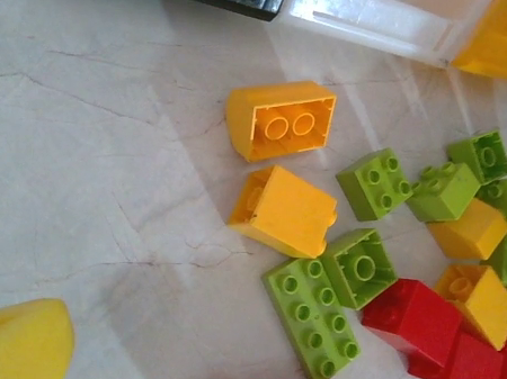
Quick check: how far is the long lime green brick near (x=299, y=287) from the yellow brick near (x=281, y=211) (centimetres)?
4.4
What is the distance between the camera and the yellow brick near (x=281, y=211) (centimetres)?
20.6
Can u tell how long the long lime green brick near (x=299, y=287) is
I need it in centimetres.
6.2
